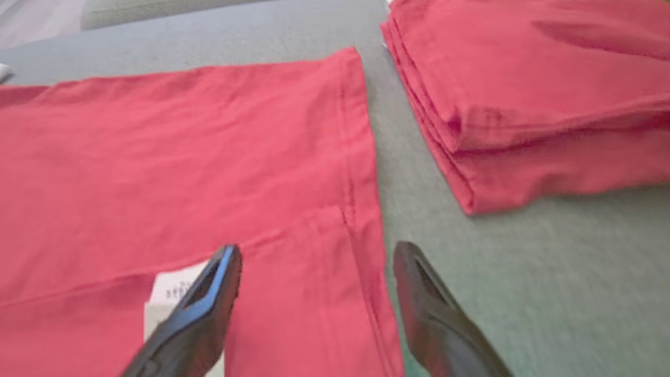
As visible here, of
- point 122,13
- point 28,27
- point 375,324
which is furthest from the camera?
point 28,27

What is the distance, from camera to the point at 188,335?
0.068 meters

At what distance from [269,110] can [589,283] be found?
173 mm

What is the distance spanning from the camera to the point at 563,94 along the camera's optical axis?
0.170 metres

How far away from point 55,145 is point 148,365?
0.205 meters

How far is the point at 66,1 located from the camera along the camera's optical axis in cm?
147.6

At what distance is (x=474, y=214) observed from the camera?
16.5 cm

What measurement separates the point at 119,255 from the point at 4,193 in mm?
89

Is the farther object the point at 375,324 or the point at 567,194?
the point at 567,194

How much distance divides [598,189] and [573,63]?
0.058 meters

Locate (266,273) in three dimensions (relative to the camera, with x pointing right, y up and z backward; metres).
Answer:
(-0.027, -0.033, -0.144)

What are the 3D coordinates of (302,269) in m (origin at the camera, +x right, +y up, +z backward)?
(-0.012, -0.031, -0.142)

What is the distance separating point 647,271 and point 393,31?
0.592 feet

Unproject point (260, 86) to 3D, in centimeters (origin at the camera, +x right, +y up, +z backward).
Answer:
(-4.6, 6.2, -23.3)

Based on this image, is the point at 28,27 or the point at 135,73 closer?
the point at 135,73

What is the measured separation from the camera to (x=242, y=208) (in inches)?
6.82

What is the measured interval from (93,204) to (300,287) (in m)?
0.119

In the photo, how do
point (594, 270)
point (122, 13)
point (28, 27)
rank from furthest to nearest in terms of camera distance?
1. point (28, 27)
2. point (122, 13)
3. point (594, 270)

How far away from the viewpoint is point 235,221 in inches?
6.62

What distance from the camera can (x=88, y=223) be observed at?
17.1 centimetres

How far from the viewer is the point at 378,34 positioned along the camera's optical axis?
0.911ft

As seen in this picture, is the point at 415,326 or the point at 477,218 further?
the point at 477,218

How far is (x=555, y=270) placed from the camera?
15.1 centimetres
